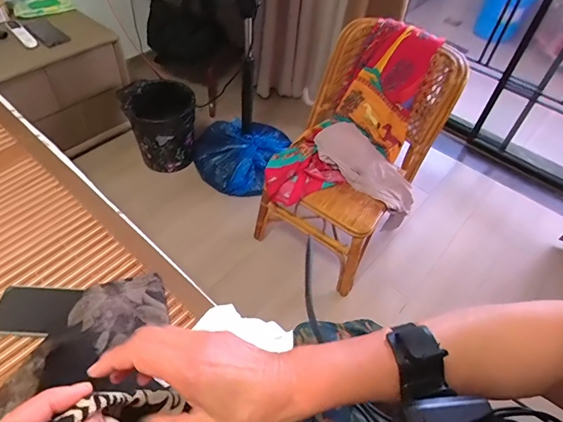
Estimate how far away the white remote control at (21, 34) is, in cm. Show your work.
Opposite edges: (8, 21), (35, 48)
Real span across the view ≈ 12.3 cm
Apparent span = √((35 - 8)² + (48 - 21)²) = 38 px
Focal length ≈ 400 px
Distance = focal length × real span / apparent span = 400 × 12.3 / 38 = 129.5 cm
